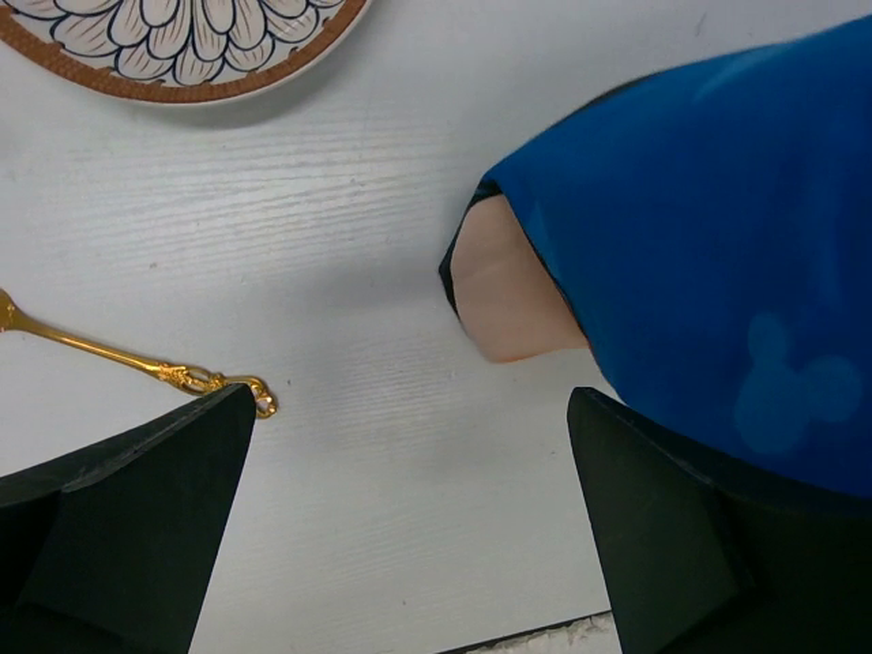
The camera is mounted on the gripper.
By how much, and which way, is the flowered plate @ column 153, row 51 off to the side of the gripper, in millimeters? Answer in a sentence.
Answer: The lateral move that lines the hand up with the flowered plate @ column 153, row 51 is 126 millimeters left.
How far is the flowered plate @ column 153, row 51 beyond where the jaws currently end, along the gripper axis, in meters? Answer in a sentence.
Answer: The forward offset of the flowered plate @ column 153, row 51 from the gripper's fingertips along the gripper's pointing direction is 0.18 meters.
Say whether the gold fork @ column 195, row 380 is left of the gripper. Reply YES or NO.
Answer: YES
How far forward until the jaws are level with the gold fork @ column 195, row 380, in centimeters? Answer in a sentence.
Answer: Along where the gripper points, the separation between its tips and the gold fork @ column 195, row 380 is 8 centimeters.
